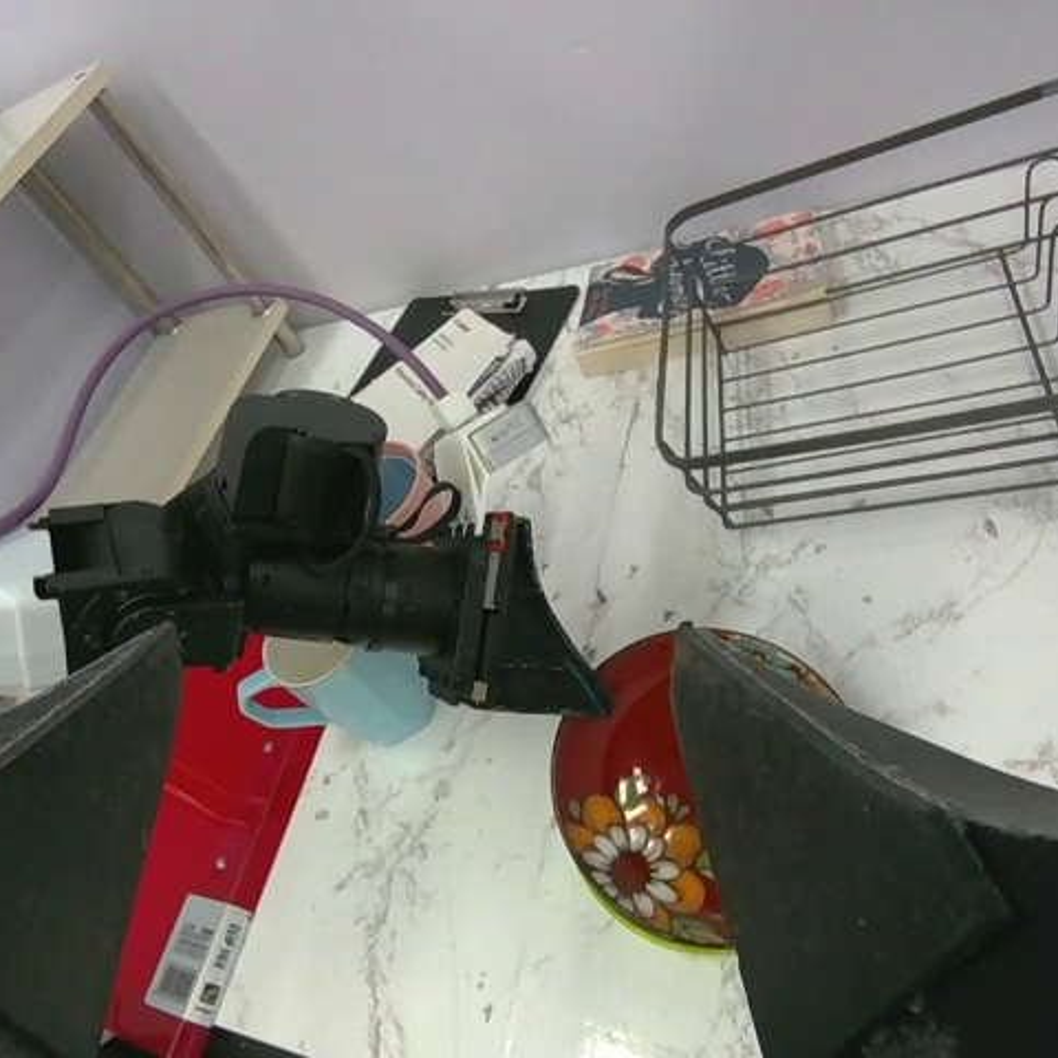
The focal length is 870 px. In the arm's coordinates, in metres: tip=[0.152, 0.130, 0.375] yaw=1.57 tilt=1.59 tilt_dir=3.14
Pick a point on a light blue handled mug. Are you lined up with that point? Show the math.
Light blue handled mug: at (347, 691)
Where the gripper would land if lowered vertically: (800, 1042)
Error right in the picture ~ -0.202 m
Error up in the picture ~ 0.195 m
Picture right, in the arm's axes = (cos(yaw), sin(yaw)) = (cos(1.57), sin(1.57)) = (0.001, 1.000)
Picture up, in the arm's axes = (-sin(yaw), cos(yaw)) = (-1.000, 0.001)
Move = error right * picture right + error up * picture up = -0.202 * (0.001, 1.000) + 0.195 * (-1.000, 0.001) = (-0.195, -0.202) m
Goal = tip + move = (0.152, 0.130) + (-0.195, -0.202) = (-0.043, -0.072) m
Length of the move = sqrt((-0.195)**2 + (-0.202)**2) = 0.281 m
Lined up (within 0.02 m)? 0.281 >= 0.02, so no
